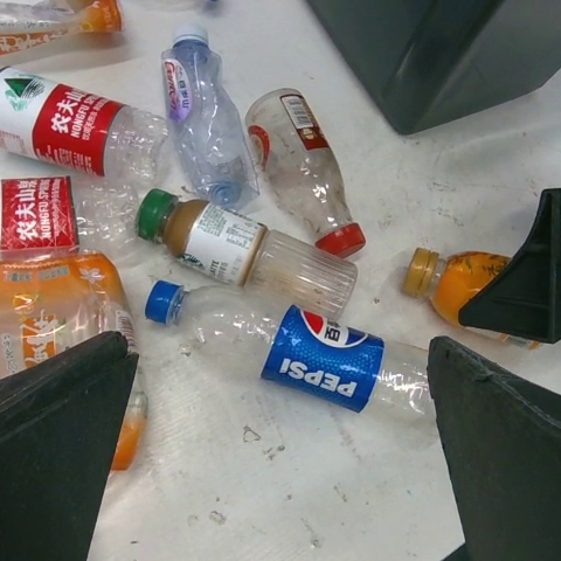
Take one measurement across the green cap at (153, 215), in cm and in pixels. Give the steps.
Real size ≈ 3.8 cm
Endpoints: (142, 238), (165, 191)
Size in the image = √((165 − 142)² + (238 − 191)²) = 52 px
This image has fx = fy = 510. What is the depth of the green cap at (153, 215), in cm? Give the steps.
Distance from the camera = focal length × real size / size in the image = 510 × 3.8 / 52 = 37.3 cm
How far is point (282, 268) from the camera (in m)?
0.38
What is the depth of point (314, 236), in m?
0.44
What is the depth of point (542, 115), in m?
0.56
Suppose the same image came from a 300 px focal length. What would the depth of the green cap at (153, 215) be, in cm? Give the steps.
Distance from the camera = focal length × real size / size in the image = 300 × 3.8 / 52 = 21.9 cm
